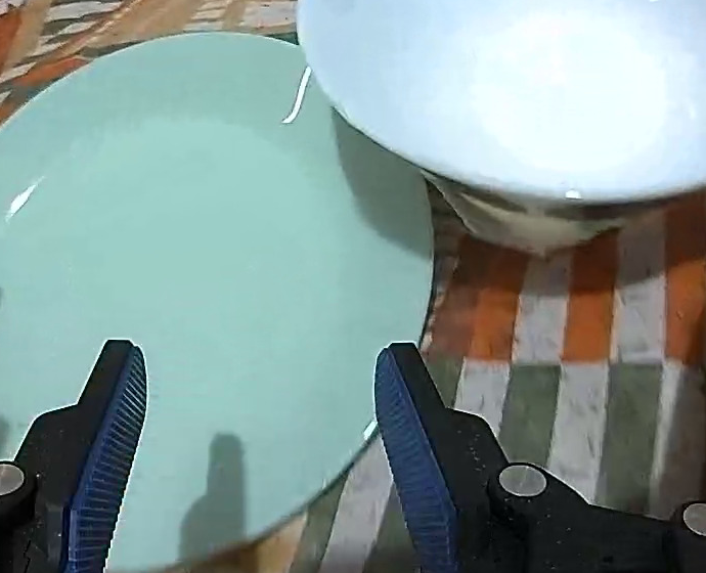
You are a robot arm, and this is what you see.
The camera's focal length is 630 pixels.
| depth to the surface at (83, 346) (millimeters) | 188 |
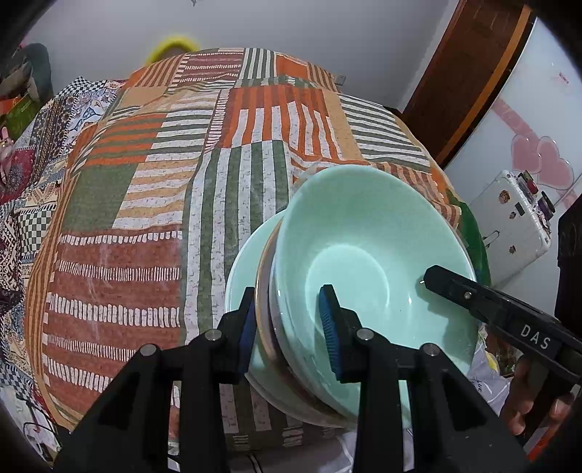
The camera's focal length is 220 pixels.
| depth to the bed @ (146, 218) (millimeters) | 185 |
